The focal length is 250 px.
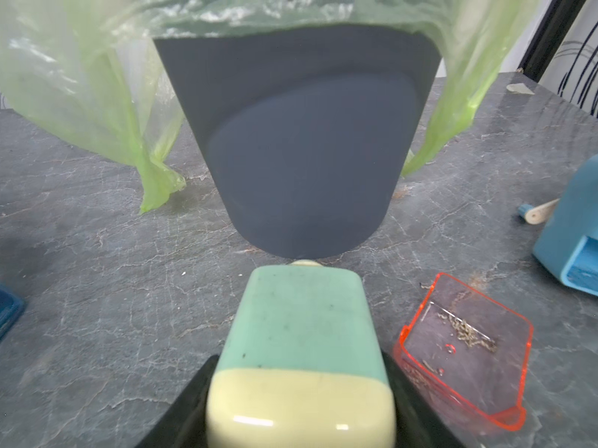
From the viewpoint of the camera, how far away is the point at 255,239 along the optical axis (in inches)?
8.09

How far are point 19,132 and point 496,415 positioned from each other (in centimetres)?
63.3

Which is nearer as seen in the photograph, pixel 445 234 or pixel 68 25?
pixel 68 25

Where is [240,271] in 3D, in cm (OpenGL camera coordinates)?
(-4.7, -3.5, -20.1)

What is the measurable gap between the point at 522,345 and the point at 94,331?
0.926 ft

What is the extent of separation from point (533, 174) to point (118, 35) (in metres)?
0.346

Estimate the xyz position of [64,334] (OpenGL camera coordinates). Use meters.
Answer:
(-0.165, -0.073, -0.176)

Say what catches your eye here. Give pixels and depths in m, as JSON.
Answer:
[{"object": "green sharpener", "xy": [296, 322], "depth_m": 0.076}]

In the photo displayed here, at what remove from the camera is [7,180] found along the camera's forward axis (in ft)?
0.985

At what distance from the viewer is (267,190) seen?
15.1cm

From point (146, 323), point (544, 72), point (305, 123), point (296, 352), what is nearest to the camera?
point (296, 352)

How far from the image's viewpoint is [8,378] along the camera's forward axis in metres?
0.160

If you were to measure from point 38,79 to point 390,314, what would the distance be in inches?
8.46

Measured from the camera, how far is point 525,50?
17.36 inches

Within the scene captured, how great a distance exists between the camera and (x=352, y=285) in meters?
0.091

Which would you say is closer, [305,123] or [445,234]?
[305,123]

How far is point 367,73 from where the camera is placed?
0.099 meters

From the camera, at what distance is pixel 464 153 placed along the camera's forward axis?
285mm
